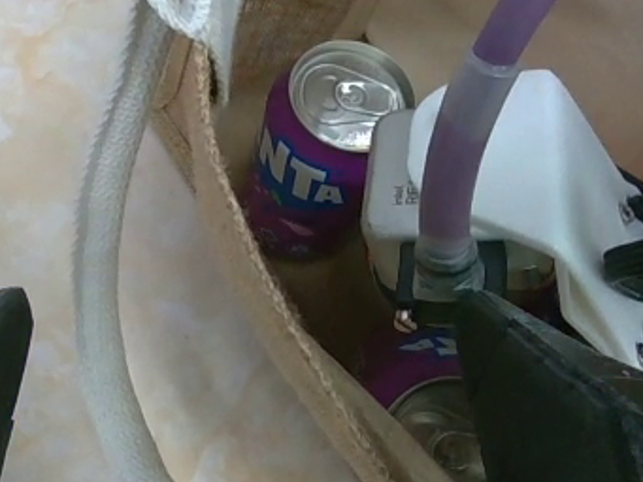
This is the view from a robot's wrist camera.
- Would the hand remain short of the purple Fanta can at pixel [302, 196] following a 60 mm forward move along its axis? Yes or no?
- Yes
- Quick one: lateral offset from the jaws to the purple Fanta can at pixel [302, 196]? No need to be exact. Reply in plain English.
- The left-right offset of the purple Fanta can at pixel [302, 196] with respect to the end effector is 25 mm right.
